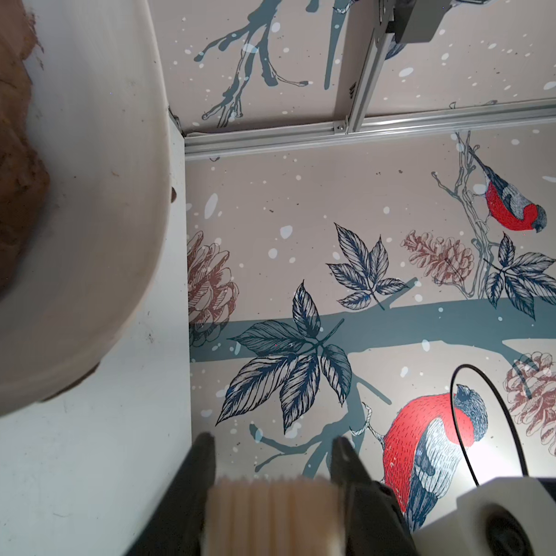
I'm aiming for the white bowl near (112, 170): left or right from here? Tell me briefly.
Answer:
I'd say left.
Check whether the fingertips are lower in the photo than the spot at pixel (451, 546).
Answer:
No.
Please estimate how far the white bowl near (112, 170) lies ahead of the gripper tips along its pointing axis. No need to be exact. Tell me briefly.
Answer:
12 cm or so.
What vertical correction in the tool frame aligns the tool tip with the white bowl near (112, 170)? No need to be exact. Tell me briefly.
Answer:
That's 6 cm up, gripper frame.
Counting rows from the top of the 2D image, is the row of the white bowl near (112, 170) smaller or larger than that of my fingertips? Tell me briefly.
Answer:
The row number is smaller for the white bowl near (112, 170).
